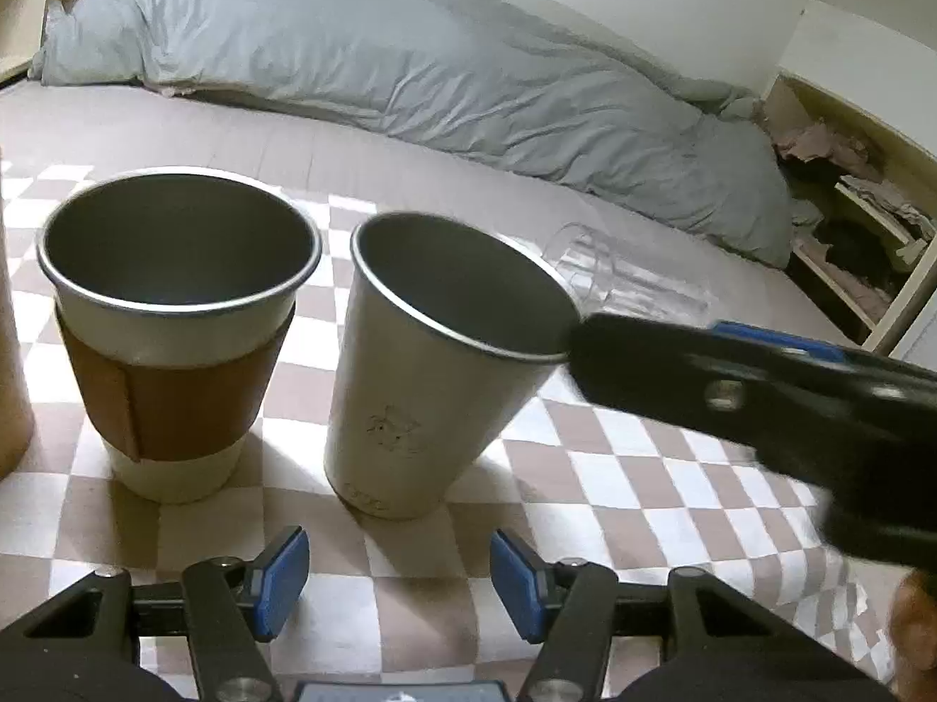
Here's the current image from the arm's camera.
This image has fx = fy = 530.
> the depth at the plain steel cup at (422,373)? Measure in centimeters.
approximately 15.3 centimeters
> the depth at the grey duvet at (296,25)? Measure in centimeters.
approximately 74.1 centimeters
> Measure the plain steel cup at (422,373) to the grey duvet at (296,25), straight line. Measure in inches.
approximately 36.2 inches
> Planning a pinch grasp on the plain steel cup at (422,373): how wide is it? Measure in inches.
approximately 2.6 inches
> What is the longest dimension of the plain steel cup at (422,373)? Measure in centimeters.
approximately 11.1 centimeters
